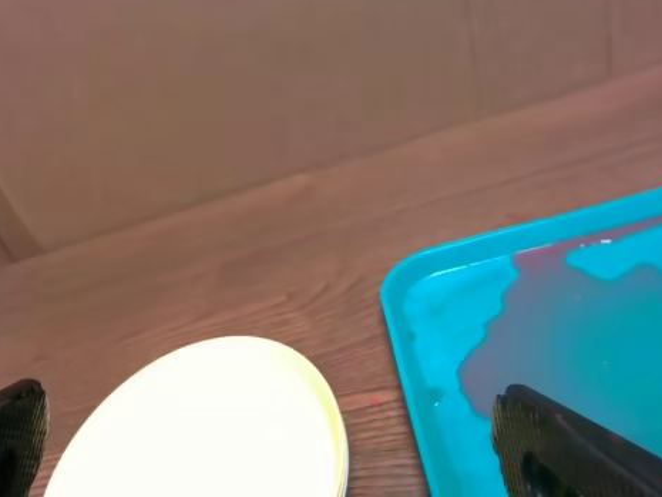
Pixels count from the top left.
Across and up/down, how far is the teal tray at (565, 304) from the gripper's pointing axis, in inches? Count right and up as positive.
7.4, -3.6
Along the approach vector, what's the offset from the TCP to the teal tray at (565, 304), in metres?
0.175
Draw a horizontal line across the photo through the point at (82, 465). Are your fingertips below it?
no
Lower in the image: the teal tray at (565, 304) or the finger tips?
the finger tips
